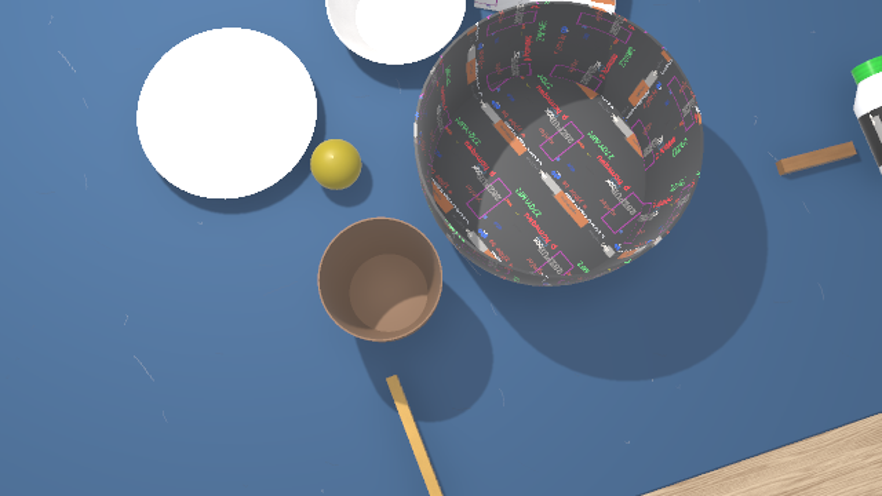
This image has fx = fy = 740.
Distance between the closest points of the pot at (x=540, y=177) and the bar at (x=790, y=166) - 110 mm
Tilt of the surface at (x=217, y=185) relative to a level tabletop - 36 degrees
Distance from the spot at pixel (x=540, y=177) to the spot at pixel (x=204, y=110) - 301 mm
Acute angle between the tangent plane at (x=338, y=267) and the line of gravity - 8 degrees
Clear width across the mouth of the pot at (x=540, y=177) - 206 mm
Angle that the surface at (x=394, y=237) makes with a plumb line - 8 degrees
